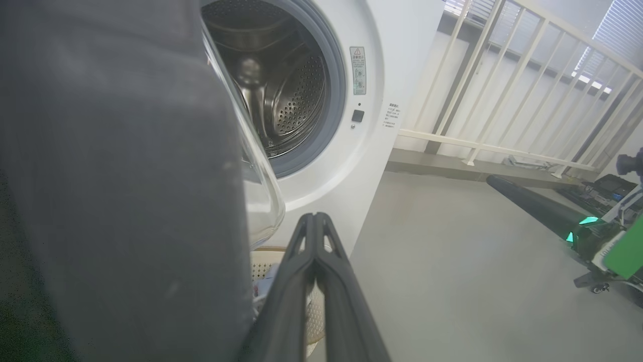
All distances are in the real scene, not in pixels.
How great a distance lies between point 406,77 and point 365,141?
137mm

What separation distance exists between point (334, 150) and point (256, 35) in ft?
0.787

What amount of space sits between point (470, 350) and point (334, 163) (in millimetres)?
564

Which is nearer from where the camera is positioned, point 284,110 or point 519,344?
point 284,110

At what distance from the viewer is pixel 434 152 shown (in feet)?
5.461

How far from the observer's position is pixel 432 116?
1.444 meters

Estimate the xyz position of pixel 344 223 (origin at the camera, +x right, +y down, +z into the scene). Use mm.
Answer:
(59, 116, 584)

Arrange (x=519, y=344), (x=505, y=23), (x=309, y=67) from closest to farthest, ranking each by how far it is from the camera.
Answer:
(x=309, y=67), (x=519, y=344), (x=505, y=23)

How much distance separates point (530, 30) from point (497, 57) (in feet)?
0.665

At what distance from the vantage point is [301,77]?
17.27 inches

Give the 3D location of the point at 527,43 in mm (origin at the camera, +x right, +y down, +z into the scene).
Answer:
(1100, -690, 1266)

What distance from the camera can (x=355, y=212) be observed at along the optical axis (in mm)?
575

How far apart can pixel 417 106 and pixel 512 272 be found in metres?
0.902

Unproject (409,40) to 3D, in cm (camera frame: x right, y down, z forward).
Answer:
(14.7, -21.8, 40.5)

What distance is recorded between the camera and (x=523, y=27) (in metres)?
1.220

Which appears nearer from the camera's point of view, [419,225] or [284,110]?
[284,110]

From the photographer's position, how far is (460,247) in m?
0.959

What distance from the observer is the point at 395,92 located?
0.448 meters

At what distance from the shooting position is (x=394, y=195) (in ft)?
3.978

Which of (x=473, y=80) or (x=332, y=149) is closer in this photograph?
(x=332, y=149)

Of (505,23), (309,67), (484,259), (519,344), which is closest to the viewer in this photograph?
(309,67)

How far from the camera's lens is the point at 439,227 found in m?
1.050

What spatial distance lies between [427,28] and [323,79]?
18.8 cm
